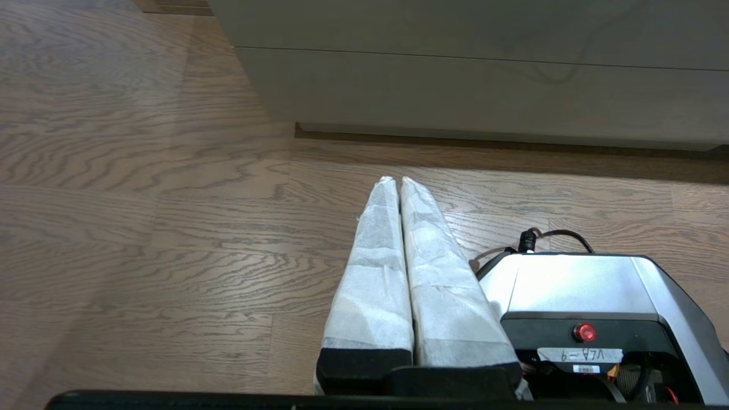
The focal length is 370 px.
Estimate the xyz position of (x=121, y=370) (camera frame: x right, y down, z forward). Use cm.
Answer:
(-53.6, 35.2, 81.0)

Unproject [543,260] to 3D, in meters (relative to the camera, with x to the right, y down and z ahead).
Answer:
(0.295, 0.083, 0.612)

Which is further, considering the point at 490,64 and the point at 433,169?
the point at 433,169

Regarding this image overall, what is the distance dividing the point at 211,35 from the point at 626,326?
1.16 meters

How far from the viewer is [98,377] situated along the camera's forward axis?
80.7cm

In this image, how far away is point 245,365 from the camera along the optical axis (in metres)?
0.81

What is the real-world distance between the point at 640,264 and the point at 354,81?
0.57 metres

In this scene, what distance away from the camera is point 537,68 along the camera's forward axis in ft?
1.95

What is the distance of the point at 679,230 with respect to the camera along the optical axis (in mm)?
872

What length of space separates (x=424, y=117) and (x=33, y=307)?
38.76 inches

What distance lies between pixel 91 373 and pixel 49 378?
9.1cm

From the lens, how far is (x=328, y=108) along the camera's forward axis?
77.4 cm

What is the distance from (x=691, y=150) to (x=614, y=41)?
542 millimetres

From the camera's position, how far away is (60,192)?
2.974 feet

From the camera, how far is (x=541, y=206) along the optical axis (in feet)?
2.92

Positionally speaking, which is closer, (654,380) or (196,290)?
(654,380)

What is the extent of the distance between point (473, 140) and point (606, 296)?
0.47 meters

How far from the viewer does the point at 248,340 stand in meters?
0.82

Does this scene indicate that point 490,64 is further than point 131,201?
No

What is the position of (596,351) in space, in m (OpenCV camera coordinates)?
(0.366, 0.223, 0.581)

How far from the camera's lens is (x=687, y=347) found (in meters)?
0.57
